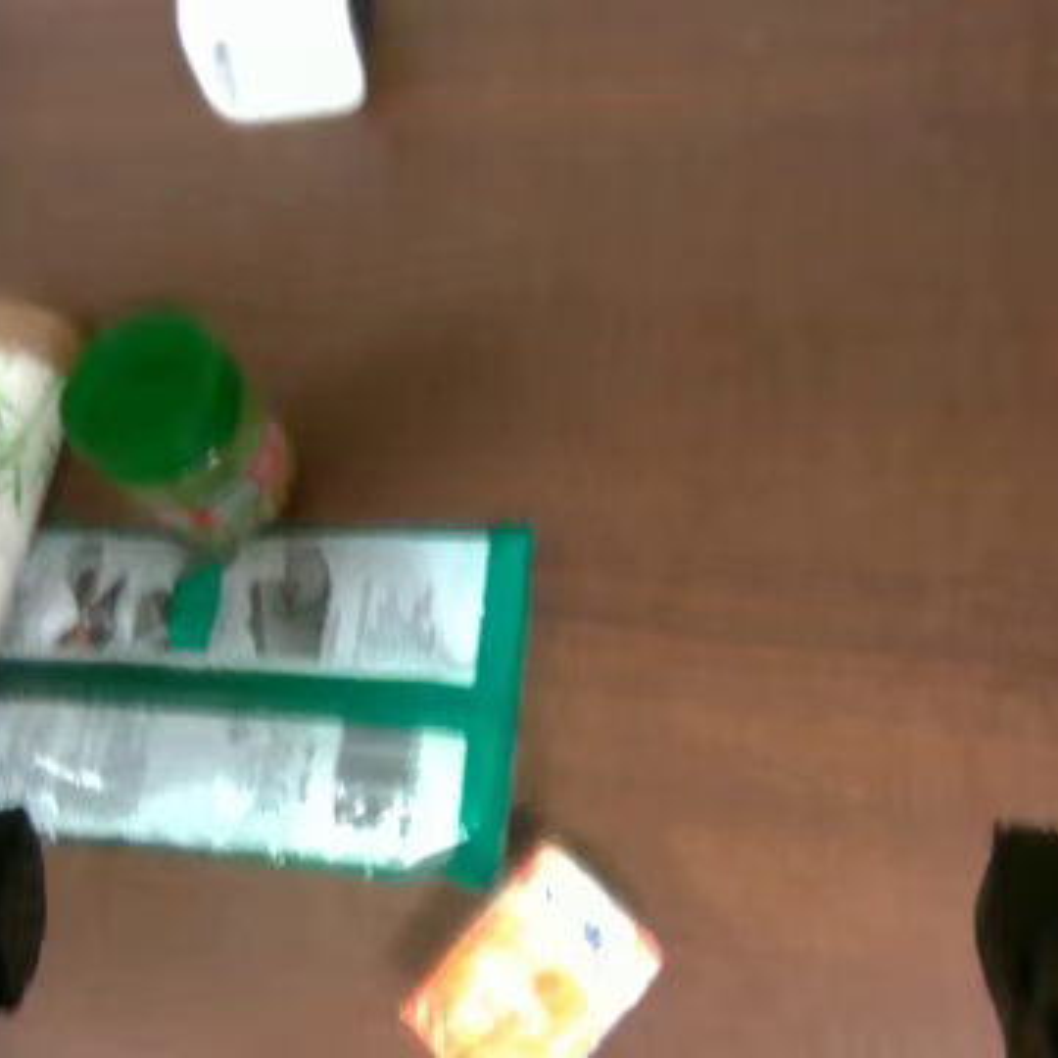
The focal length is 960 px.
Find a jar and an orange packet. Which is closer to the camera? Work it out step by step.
Jar: at (171, 424), depth ≈ 34.3 cm
Orange packet: at (542, 974), depth ≈ 30.4 cm
Compare the depths: 30.4 < 34.3
Closer: orange packet
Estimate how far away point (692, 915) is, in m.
0.324
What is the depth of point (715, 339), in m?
0.409
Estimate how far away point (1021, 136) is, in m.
0.419
